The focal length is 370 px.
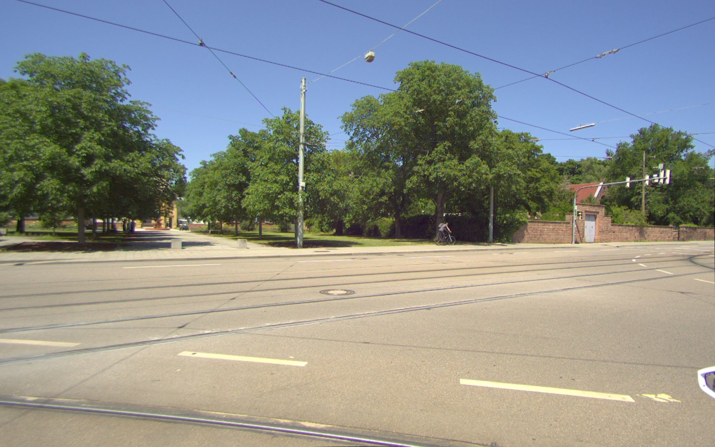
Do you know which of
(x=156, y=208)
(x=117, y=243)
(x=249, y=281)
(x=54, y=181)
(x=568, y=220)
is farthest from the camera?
(x=568, y=220)

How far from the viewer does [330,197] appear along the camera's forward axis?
76.8ft

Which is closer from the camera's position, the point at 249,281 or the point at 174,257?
the point at 249,281

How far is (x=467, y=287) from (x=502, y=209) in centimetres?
2578

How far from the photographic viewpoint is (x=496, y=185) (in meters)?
32.5

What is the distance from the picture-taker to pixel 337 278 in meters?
9.05

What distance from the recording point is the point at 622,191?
6988 cm

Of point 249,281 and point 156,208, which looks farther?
point 156,208

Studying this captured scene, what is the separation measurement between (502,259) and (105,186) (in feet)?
59.3

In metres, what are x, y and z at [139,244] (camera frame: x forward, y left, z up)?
(17.44, 10.49, -0.85)

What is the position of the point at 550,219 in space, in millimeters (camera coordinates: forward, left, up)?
(34753, -18057, 603)

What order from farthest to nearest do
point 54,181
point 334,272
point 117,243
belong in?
point 117,243 > point 54,181 > point 334,272

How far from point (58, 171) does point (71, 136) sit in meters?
1.95

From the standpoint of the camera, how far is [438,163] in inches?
1029

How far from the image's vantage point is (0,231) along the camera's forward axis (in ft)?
71.4

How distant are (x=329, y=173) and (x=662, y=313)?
1893 centimetres

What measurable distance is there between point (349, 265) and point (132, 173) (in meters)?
13.6

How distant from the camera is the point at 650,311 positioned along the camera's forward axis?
243 inches

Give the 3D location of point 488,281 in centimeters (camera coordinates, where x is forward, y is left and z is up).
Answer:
(918, -321, -134)

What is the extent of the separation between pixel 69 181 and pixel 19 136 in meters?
2.88

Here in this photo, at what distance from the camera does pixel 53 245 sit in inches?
630

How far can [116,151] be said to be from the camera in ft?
59.3

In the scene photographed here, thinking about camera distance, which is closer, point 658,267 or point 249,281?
point 249,281
